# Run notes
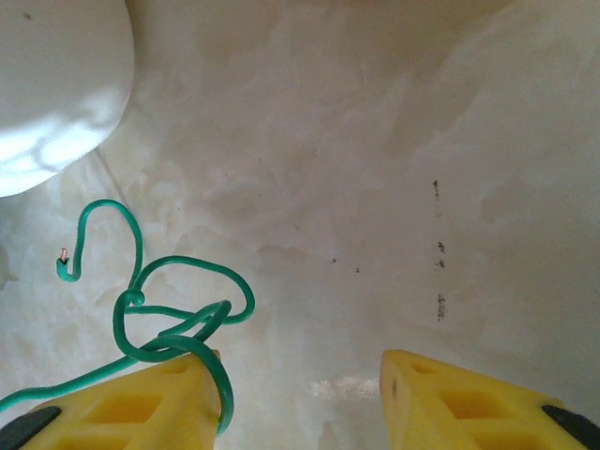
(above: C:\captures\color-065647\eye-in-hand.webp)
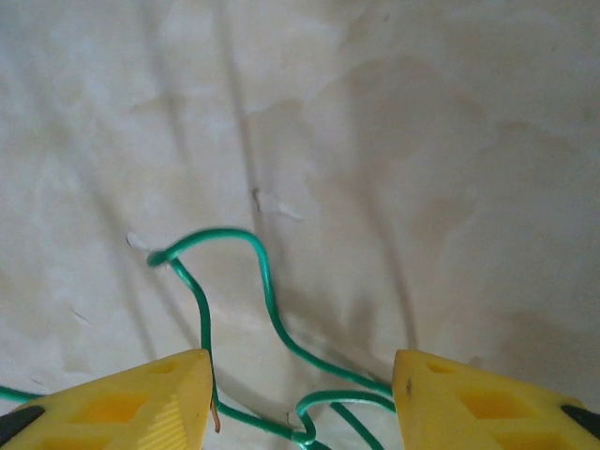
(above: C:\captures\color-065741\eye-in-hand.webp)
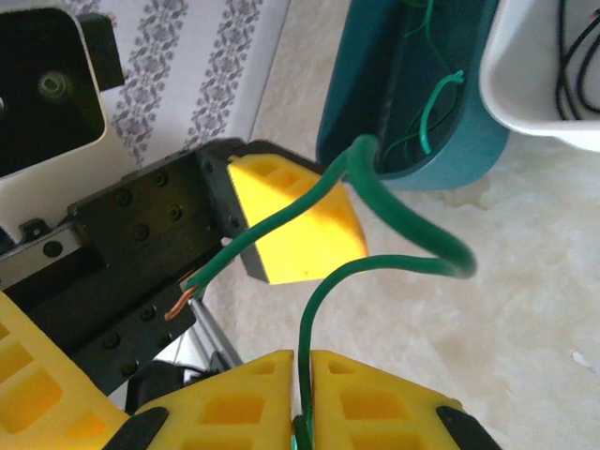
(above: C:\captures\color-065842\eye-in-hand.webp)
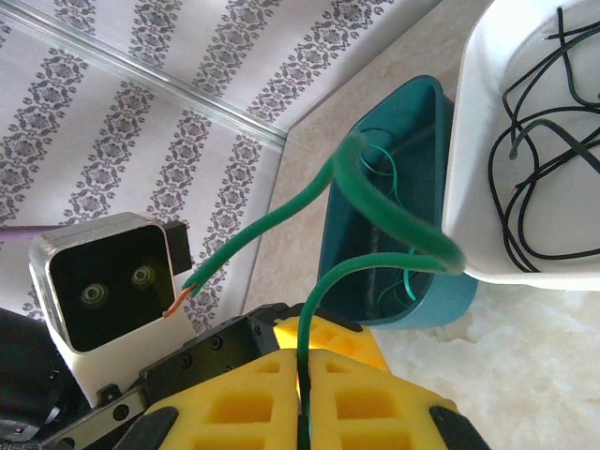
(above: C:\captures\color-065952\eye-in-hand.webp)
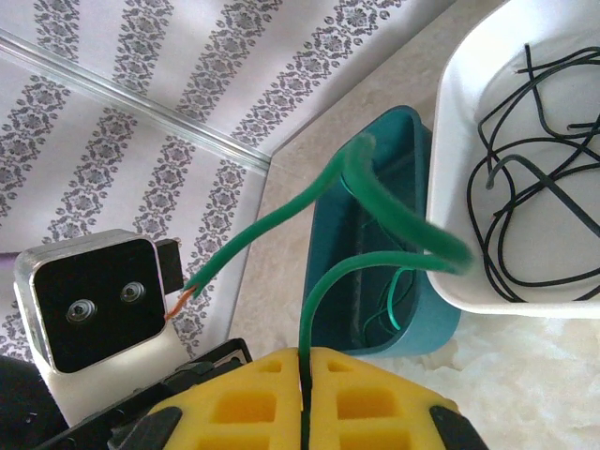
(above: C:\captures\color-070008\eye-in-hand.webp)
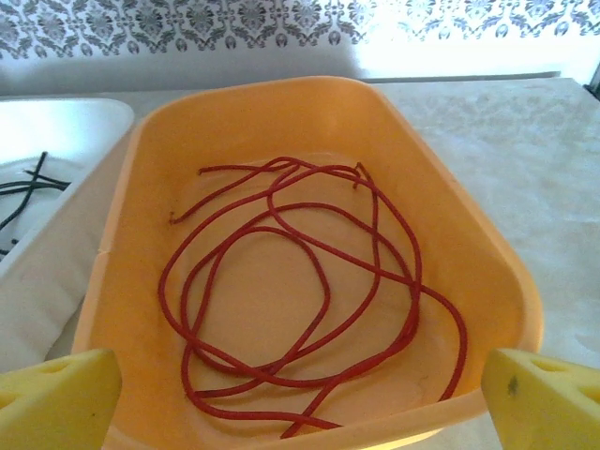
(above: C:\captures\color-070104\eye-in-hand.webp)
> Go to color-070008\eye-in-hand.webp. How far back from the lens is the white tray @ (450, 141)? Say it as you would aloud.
thirty-one centimetres
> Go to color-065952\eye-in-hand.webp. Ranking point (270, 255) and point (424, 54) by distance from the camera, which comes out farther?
point (270, 255)
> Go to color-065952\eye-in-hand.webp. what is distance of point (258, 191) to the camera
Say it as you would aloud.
eighty-nine centimetres
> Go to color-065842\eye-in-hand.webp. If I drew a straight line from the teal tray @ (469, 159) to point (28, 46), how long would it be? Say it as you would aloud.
twenty-three centimetres
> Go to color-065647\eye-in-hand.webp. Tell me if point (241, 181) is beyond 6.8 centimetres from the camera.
yep
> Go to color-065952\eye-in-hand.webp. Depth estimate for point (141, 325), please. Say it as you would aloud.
fifteen centimetres
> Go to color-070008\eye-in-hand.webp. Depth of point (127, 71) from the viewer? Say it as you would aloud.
seventy-three centimetres
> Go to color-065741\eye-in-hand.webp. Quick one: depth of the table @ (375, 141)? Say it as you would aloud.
ten centimetres
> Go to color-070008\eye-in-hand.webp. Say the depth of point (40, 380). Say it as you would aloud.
eighteen centimetres
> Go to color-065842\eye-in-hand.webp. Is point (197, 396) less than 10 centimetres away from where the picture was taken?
yep
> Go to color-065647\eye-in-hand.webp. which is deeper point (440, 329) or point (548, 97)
point (440, 329)
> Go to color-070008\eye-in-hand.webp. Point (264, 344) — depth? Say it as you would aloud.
fifty-nine centimetres
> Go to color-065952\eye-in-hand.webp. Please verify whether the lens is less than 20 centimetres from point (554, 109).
nope
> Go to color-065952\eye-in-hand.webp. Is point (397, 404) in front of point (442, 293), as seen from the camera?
yep
